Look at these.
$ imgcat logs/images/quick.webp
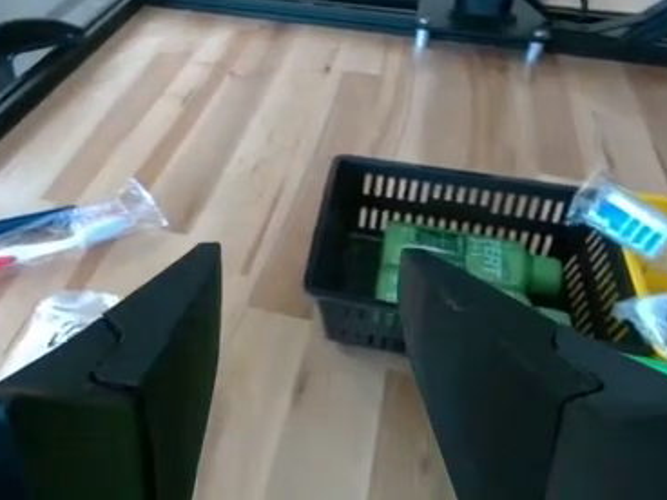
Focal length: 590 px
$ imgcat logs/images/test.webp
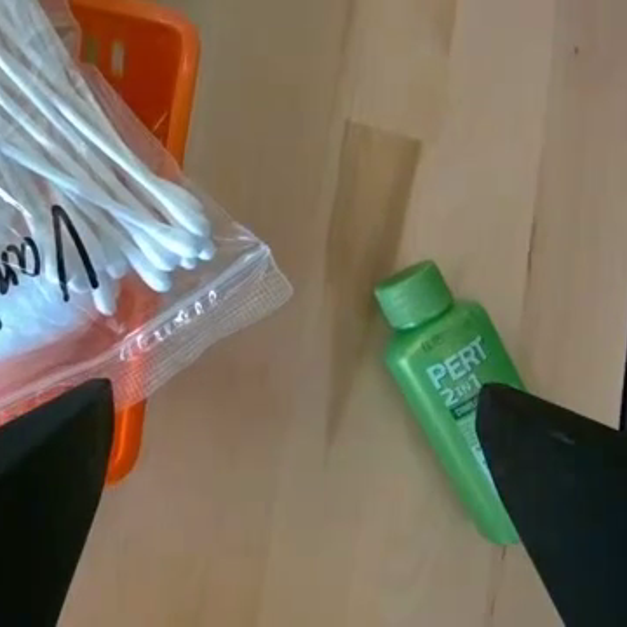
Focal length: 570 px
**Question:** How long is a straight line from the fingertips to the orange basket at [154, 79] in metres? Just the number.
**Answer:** 0.093

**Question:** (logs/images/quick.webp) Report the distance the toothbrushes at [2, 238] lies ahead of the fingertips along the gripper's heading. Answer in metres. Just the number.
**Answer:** 0.226

